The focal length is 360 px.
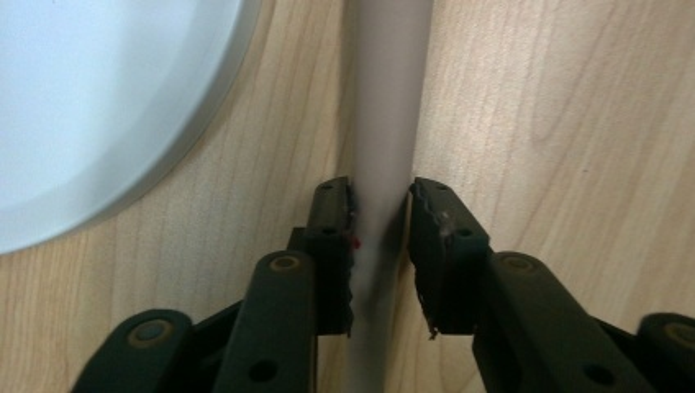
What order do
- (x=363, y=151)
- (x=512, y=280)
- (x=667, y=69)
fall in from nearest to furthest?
(x=512, y=280) → (x=363, y=151) → (x=667, y=69)

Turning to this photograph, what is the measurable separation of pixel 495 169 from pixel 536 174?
0.52 inches

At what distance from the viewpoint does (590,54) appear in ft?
0.35

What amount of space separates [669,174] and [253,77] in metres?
0.13

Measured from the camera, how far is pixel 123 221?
117mm

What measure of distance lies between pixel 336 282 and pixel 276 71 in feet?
0.23

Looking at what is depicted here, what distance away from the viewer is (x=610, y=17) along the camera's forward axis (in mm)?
105

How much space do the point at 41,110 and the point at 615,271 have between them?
0.605 feet

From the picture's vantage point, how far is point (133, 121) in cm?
10.2

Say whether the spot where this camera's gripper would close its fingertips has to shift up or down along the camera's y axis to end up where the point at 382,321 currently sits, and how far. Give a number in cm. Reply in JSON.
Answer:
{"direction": "down", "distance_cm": 2.8}

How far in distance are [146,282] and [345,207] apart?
82 mm

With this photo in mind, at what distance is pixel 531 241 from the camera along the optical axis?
4.54 inches

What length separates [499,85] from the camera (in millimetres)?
109

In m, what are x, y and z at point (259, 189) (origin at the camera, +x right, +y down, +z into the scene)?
(-0.028, -0.002, 0.115)

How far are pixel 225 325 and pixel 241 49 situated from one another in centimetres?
7.9

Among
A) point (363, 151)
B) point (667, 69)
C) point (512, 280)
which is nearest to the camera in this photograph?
point (512, 280)

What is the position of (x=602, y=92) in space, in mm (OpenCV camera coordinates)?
(78, -32, 108)

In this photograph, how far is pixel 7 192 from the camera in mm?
106

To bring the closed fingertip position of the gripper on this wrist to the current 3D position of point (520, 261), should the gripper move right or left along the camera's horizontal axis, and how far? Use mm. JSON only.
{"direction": "right", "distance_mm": 24}

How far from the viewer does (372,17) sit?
0.08 m

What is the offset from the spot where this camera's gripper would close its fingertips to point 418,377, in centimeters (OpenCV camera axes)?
(1.5, 5.5, 0.9)

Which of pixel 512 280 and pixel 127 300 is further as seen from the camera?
pixel 127 300

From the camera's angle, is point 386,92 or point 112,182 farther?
point 112,182

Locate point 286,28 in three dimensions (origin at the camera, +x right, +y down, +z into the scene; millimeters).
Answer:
(-19, -51, 108)

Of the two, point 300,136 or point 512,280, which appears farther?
point 300,136

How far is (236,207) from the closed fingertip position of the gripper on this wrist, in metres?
0.05

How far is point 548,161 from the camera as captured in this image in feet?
0.37
